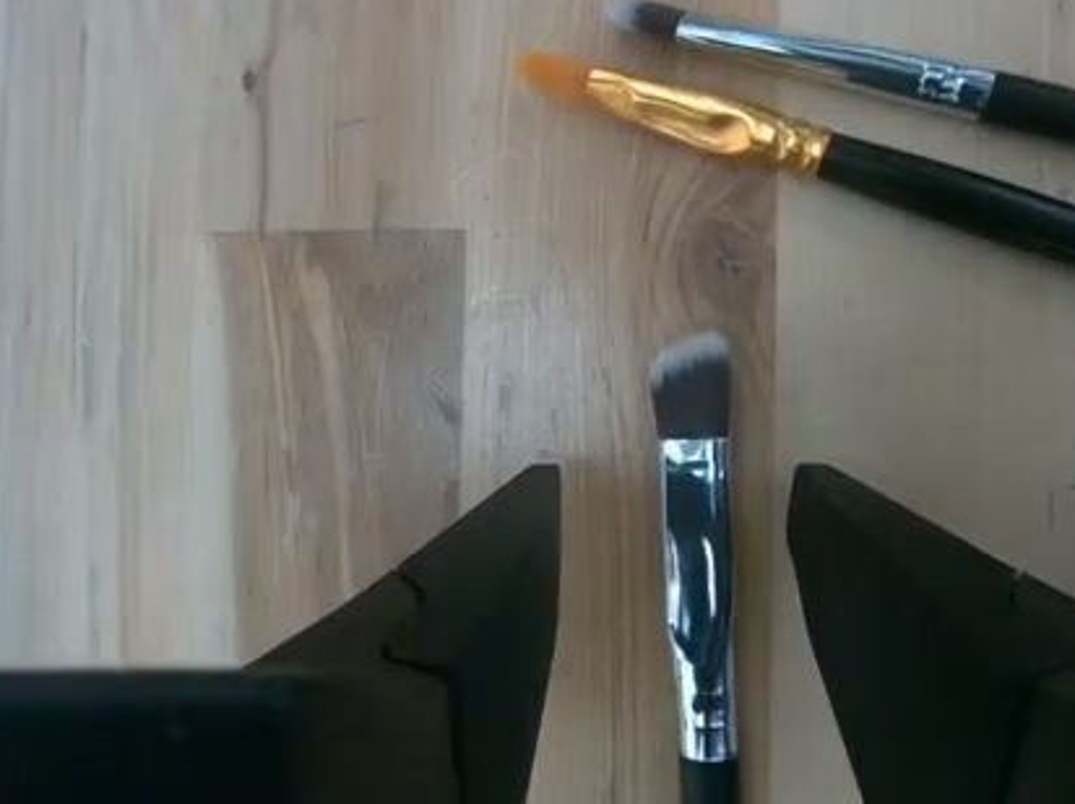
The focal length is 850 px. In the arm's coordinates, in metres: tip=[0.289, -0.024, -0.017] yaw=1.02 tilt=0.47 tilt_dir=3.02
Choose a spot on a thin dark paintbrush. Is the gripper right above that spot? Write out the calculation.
Thin dark paintbrush: at (691, 550)
Spot straight below the gripper: (697, 490)
Offset right in the picture ≈ -0.001 m
Offset up in the picture ≈ -0.008 m
Picture right, in the arm's axes = (cos(yaw), sin(yaw)) = (cos(1.02), sin(1.02)) = (0.523, 0.852)
Picture up, in the arm's axes = (-sin(yaw), cos(yaw)) = (-0.852, 0.523)
Move = offset right * picture right + offset up * picture up = -0.001 * (0.523, 0.852) + (-0.008) * (-0.852, 0.523) = (0.006, -0.005) m
Target = tip + move = (0.289, -0.024) + (0.006, -0.005) = (0.295, -0.029) m
Length of the move = sqrt(0.006^2 + (-0.005)^2) = 0.008 m
Lined up (within 0.02 m)? 0.008 < 0.02, so yes
